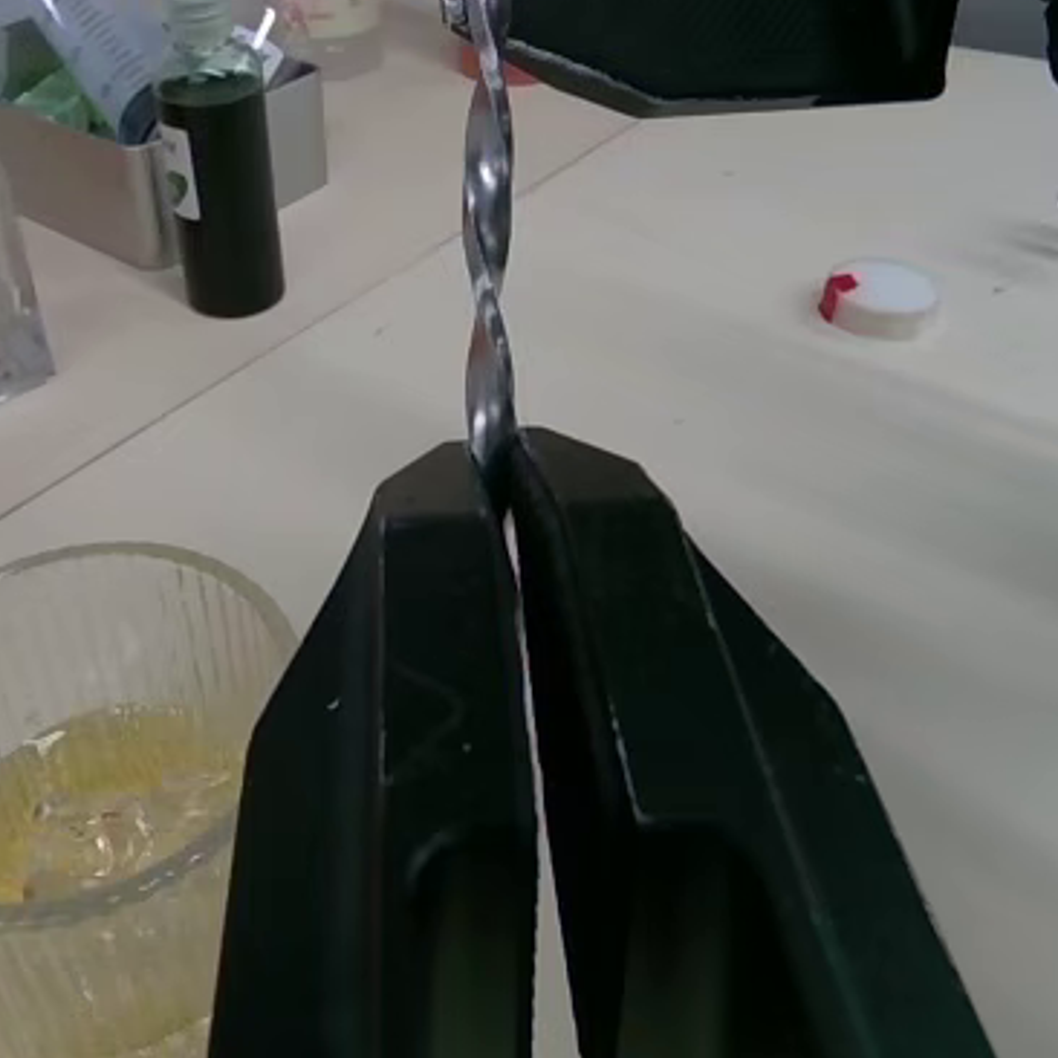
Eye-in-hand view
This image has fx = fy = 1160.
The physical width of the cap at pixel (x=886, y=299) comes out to 1.5 inches.
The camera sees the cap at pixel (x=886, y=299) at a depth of 15.7 inches.
